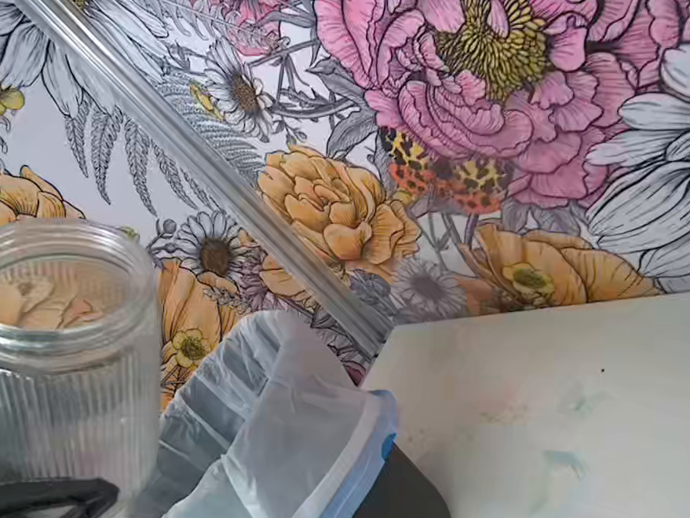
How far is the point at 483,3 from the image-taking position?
46.8 centimetres

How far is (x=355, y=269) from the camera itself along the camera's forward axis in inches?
33.97

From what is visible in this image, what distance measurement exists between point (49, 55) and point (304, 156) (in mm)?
377

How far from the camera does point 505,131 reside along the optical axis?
0.538 metres

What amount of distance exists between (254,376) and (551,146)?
1.209 ft

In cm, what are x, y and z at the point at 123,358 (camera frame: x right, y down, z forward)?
(-8.9, 3.8, 20.4)

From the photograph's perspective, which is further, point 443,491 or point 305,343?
point 443,491

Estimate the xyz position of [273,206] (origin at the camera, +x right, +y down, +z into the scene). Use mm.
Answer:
(-117, -72, 852)

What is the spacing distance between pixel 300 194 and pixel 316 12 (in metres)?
0.278

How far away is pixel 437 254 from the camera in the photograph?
0.724 metres

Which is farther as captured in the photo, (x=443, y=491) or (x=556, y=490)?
(x=443, y=491)

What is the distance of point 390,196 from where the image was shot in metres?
0.692

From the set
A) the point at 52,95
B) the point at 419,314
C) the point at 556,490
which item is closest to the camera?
the point at 556,490

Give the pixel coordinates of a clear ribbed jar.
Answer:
(56, 369)

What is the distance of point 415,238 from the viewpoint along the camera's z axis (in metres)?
0.725

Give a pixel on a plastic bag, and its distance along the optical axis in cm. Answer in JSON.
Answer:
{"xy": [279, 453], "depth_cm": 37.6}

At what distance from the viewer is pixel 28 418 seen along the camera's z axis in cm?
19.8

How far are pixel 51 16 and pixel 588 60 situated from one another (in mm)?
674

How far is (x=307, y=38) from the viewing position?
59.0 centimetres
